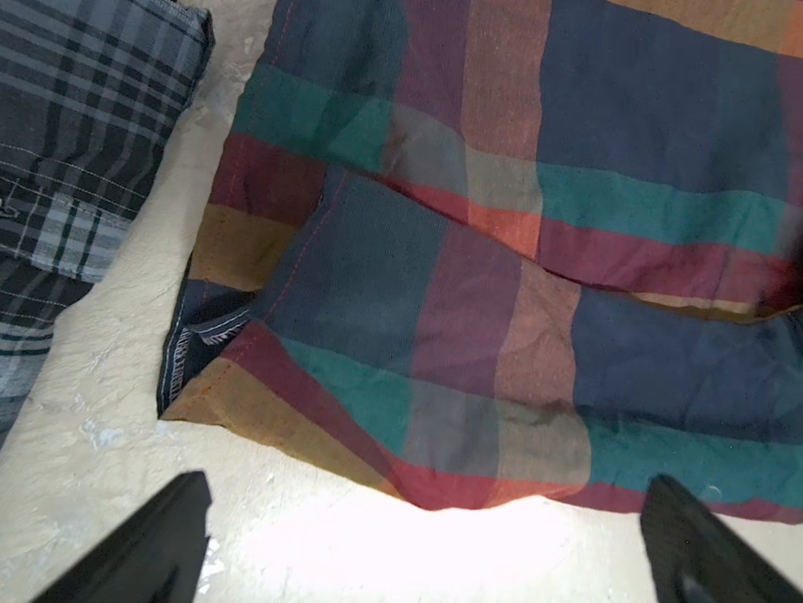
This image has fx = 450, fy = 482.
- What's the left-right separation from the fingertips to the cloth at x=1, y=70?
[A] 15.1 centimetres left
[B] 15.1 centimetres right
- A
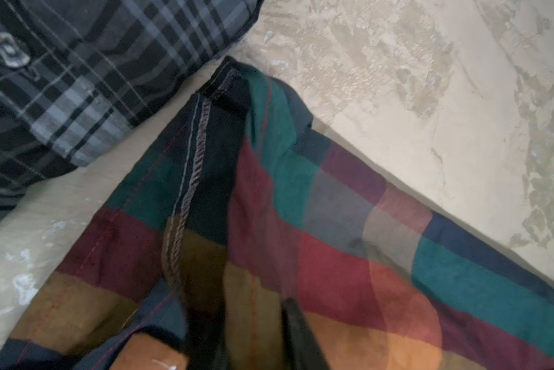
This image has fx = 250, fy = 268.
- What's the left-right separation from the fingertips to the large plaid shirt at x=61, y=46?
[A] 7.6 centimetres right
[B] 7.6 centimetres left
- B
